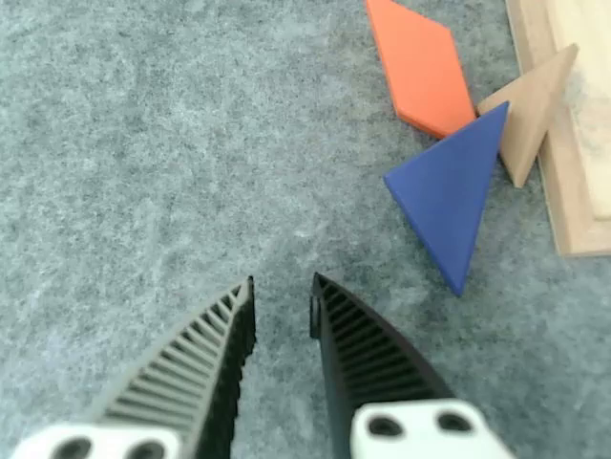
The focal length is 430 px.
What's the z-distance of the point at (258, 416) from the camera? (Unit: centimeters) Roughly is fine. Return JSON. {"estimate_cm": 14}
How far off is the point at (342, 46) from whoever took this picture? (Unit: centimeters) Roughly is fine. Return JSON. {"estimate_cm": 17}
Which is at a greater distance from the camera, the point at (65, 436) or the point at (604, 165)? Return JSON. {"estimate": "point at (604, 165)"}
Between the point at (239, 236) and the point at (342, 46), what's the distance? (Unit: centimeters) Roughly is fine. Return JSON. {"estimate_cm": 9}
